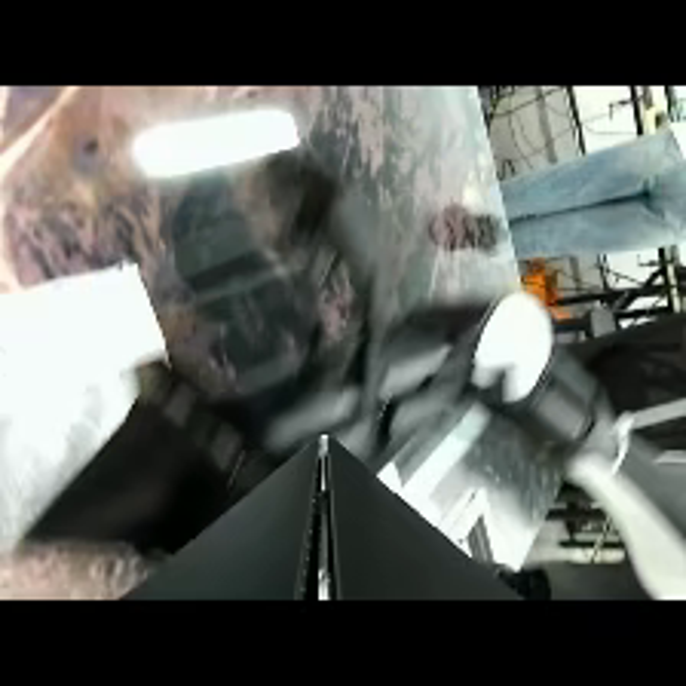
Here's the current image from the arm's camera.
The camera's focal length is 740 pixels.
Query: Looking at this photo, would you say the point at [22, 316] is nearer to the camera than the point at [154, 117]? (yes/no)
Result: Yes
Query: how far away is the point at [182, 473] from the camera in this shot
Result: 0.536 m
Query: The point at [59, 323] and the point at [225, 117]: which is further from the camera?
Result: The point at [225, 117]
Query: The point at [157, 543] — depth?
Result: 0.512 m
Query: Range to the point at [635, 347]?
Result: 1.684 m
